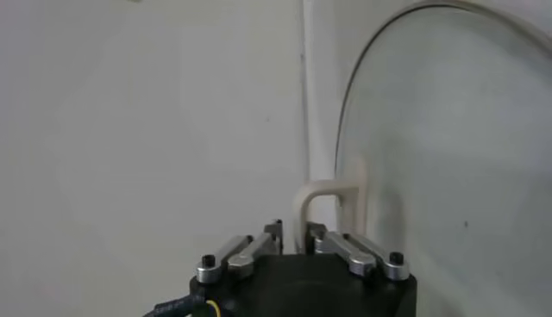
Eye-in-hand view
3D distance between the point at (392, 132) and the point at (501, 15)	10 cm.
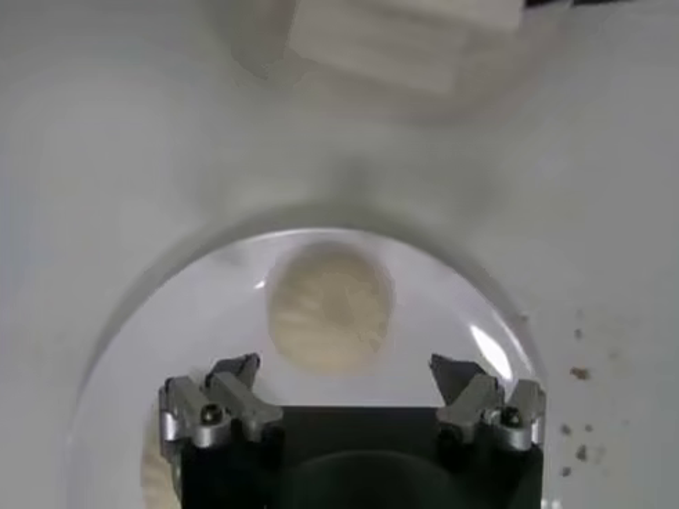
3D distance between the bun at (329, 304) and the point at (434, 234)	11 cm.
